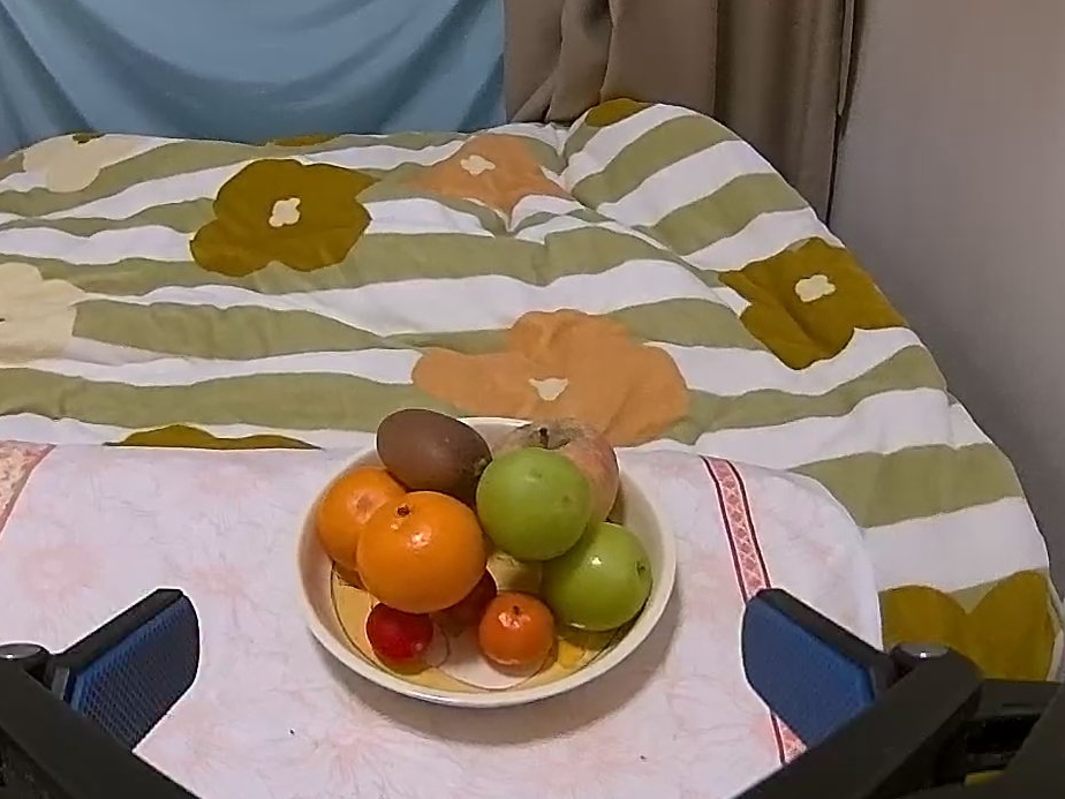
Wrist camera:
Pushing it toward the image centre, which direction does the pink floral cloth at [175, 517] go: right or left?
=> Right.
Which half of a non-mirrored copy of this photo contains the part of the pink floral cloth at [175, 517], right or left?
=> Left.
